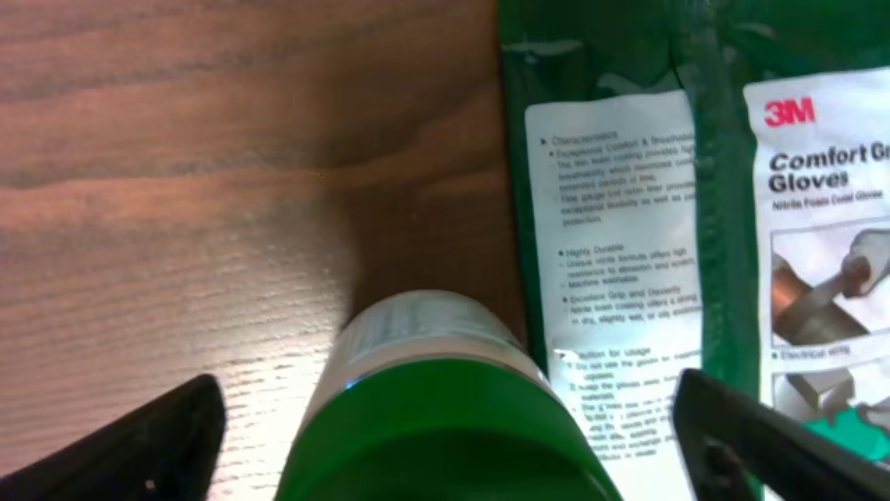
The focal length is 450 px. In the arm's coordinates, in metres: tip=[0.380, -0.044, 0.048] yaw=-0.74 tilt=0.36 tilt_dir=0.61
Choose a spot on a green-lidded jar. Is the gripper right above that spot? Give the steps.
Green-lidded jar: at (437, 422)
Spot straight below the gripper: (439, 414)
Error right in the picture ≈ -0.002 m
Error up in the picture ≈ 0.010 m
Picture right, in the arm's axes = (cos(yaw), sin(yaw)) = (cos(-0.74), sin(-0.74)) = (0.738, -0.674)
Picture up, in the arm's axes = (-sin(yaw), cos(yaw)) = (0.674, 0.738)
Move = error right · picture right + error up · picture up = -0.002 · (0.738, -0.674) + 0.010 · (0.674, 0.738) = (0.005, 0.009) m
Goal = tip + move = (0.380, -0.044) + (0.005, 0.009) = (0.385, -0.035) m
Distance to move = √(0.005² + 0.009²) = 0.010 m
Lined up (within 0.02 m)? 0.010 < 0.02, so yes
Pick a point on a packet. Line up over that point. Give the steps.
Packet: at (598, 105)
Spot straight below the gripper: (439, 414)
Error right in the picture ≈ 0.054 m
Error up in the picture ≈ 0.076 m
Picture right, in the arm's axes = (cos(yaw), sin(yaw)) = (cos(-0.74), sin(-0.74)) = (0.738, -0.674)
Picture up, in the arm's axes = (-sin(yaw), cos(yaw)) = (0.674, 0.738)
Move = error right · picture right + error up · picture up = 0.054 · (0.738, -0.674) + 0.076 · (0.674, 0.738) = (0.091, 0.020) m
Goal = tip + move = (0.380, -0.044) + (0.091, 0.020) = (0.471, -0.024) m
Distance to move = √(0.091² + 0.020²) = 0.093 m
Lined up to begin with (within 0.02 m)? 0.093 ≥ 0.02, so no
